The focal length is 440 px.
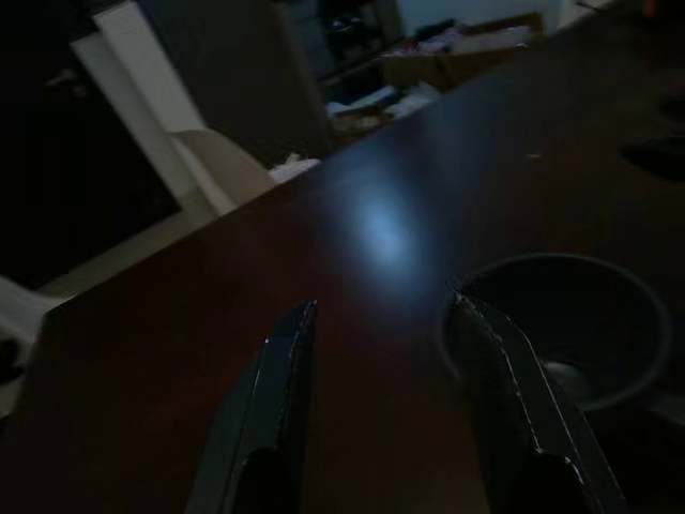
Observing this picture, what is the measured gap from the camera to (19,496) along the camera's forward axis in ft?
1.012

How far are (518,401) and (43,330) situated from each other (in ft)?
1.911

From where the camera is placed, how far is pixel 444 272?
12.92 inches

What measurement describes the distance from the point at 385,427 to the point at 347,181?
1.088 ft

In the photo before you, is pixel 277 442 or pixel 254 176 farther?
pixel 254 176

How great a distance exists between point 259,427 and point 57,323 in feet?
1.800

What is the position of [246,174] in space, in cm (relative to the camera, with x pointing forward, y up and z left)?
(93.7, 17.2, 21.5)

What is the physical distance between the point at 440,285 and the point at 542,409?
0.249 meters

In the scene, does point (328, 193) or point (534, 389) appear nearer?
point (534, 389)

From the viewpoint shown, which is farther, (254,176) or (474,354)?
(254,176)

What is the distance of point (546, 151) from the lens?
0.419 m

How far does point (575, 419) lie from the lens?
0.233 feet

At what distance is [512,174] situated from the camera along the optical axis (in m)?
0.409

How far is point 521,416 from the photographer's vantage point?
7.1 centimetres

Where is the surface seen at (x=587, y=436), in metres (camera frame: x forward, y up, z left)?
(0.069, -0.029, -0.038)

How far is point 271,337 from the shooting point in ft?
0.294

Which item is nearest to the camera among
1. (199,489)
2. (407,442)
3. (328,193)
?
(199,489)

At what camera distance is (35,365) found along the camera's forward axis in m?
0.449

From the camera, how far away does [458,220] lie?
378mm

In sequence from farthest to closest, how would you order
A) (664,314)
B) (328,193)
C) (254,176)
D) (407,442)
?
(254,176) > (328,193) > (407,442) > (664,314)

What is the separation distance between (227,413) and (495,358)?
0.166 feet

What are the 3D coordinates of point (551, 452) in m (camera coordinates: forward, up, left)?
(0.065, -0.030, -0.031)
